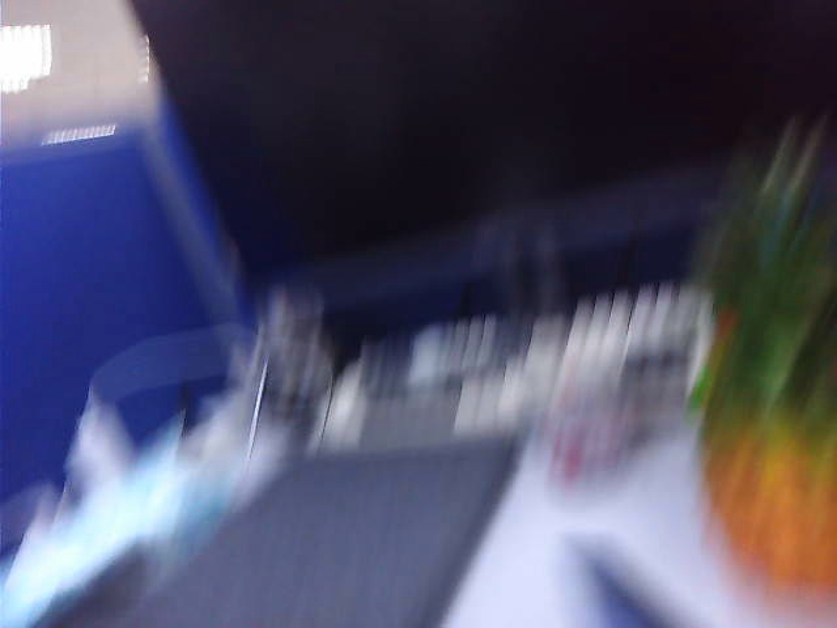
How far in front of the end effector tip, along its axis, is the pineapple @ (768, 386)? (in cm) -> roughly 18.3 centimetres
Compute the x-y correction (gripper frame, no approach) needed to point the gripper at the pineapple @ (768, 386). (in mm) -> 181 millimetres right; 111 millimetres down
